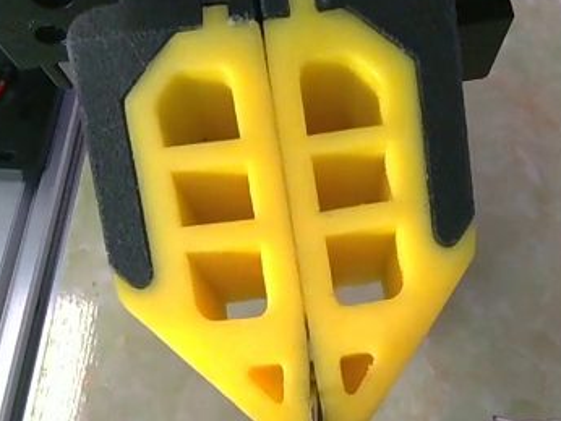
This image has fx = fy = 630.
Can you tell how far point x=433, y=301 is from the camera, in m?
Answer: 0.086 m
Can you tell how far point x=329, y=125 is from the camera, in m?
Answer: 0.095 m
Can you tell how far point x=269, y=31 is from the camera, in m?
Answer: 0.086 m
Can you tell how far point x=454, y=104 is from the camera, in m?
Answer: 0.085 m
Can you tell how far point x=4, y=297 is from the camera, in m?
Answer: 0.334 m
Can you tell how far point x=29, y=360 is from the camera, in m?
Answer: 0.318 m
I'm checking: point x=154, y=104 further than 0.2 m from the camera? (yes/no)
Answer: no
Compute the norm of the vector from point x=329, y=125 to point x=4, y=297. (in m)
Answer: 0.289 m
